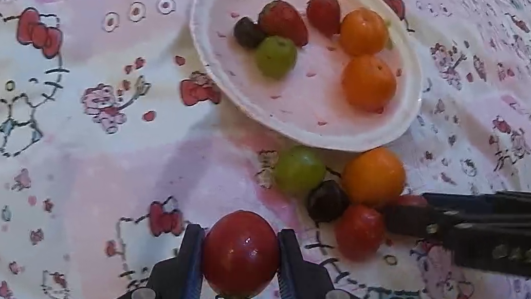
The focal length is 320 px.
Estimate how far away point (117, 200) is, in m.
0.165
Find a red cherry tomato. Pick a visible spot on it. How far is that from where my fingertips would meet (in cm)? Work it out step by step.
Where the fingertips would meet: pixel (238, 239), depth ≈ 13.1 cm
Red cherry tomato: pixel (240, 252), depth ≈ 10.4 cm
Forward = object depth − fingertip depth = 10.4 − 13.1 = -2.7 cm
Right of the fingertips ≈ 0.1 cm
Down from the fingertips ≈ -0.2 cm
Total distance = √(forward² + right² + down²) = √((-2.7)² + 0.1² + (-0.2)²) = 2.7 cm
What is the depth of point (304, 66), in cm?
24.5
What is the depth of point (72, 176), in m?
0.162
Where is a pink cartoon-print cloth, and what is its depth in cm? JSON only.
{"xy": [57, 115], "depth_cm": 18.3}
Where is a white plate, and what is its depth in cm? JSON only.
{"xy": [324, 114], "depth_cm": 23.0}
